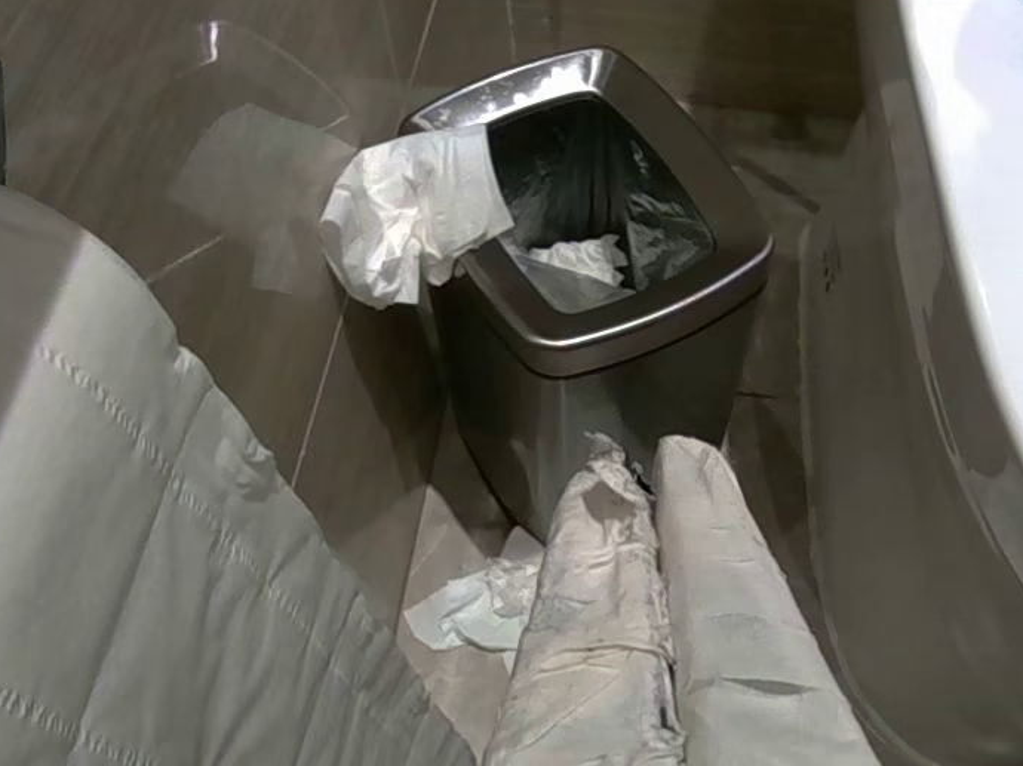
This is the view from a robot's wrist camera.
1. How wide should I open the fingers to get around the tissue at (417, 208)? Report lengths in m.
0.102 m
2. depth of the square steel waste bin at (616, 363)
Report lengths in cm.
55.2 cm
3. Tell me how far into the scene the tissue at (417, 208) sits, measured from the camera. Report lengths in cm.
55.7 cm
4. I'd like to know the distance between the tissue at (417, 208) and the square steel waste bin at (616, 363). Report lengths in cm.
14.6 cm
